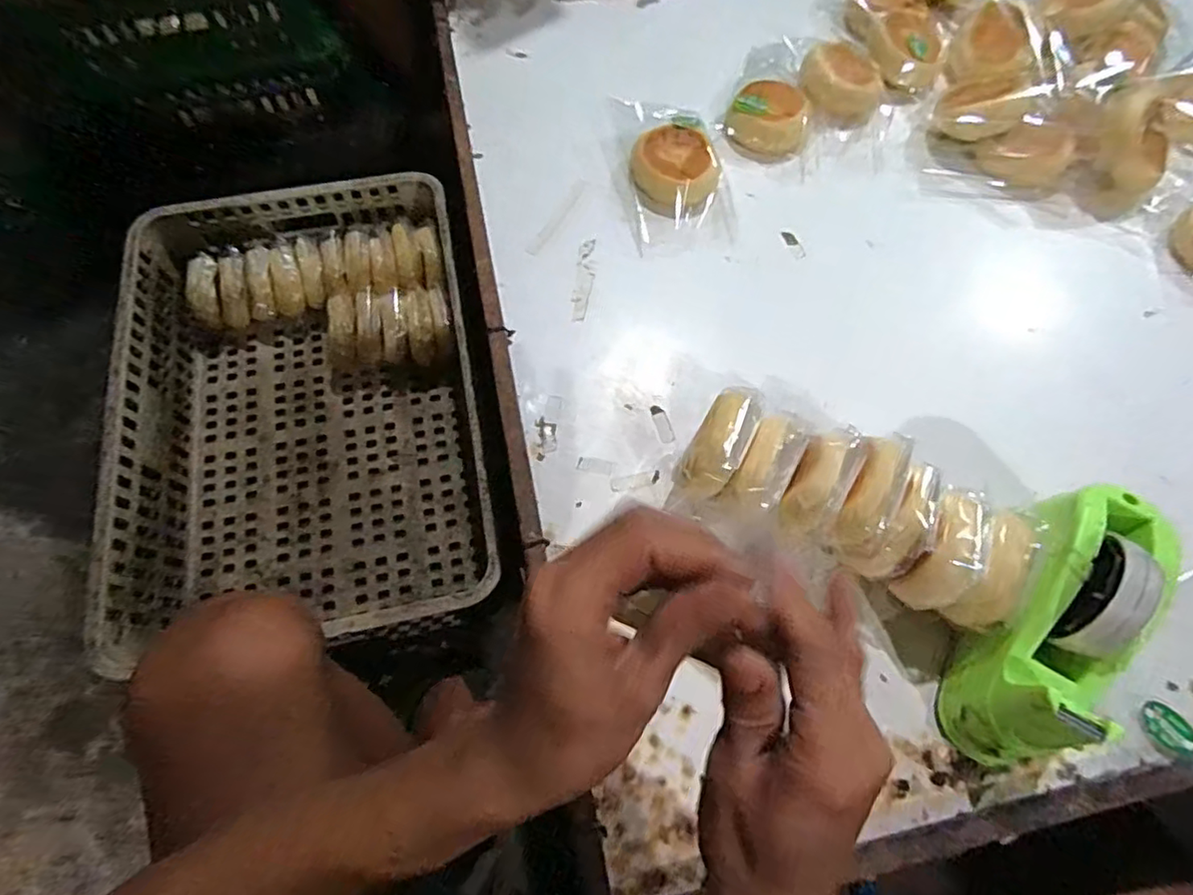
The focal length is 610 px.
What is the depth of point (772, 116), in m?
0.65
